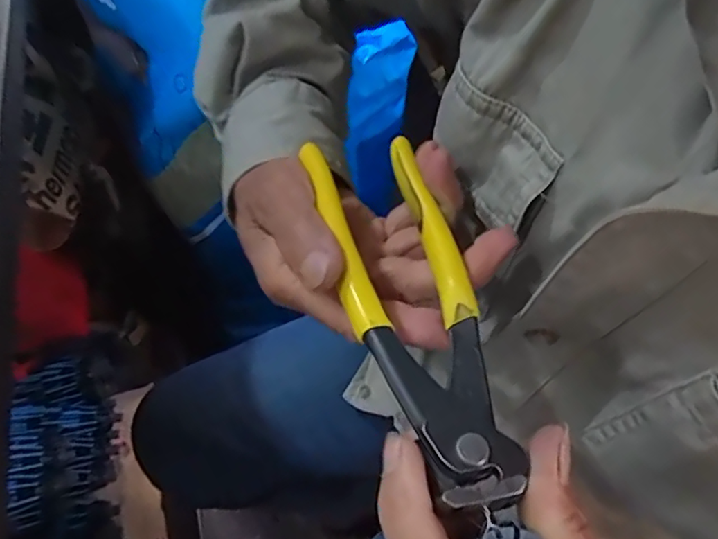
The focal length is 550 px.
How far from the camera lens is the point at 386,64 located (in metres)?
0.62

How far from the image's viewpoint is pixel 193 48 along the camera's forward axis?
20.17 inches

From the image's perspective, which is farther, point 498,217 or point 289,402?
point 289,402

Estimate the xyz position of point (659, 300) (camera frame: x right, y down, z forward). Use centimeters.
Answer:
(10.1, 1.0, 18.4)

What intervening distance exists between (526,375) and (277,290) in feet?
0.41

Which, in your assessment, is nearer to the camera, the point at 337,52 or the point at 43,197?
the point at 337,52

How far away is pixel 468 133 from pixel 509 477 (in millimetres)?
143

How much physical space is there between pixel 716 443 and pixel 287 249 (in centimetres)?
16.1

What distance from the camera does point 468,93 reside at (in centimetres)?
22.7

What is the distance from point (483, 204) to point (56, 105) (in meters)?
0.60

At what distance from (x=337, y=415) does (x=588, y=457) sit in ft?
0.90

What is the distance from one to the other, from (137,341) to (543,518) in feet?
2.91

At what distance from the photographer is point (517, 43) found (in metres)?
0.21

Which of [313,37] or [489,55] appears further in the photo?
[313,37]

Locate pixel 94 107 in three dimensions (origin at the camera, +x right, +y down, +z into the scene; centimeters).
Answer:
(-33.6, -20.7, 71.6)

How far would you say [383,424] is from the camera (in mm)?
480

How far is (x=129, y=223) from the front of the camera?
92.1cm

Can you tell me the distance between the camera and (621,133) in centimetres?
18.1

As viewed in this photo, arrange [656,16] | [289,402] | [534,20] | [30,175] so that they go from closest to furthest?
[656,16], [534,20], [289,402], [30,175]

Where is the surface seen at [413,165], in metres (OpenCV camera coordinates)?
(0.024, -0.045, 0.242)

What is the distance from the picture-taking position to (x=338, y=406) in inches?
19.10

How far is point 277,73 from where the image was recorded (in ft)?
0.96

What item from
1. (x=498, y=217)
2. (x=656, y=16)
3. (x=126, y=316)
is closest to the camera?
(x=656, y=16)
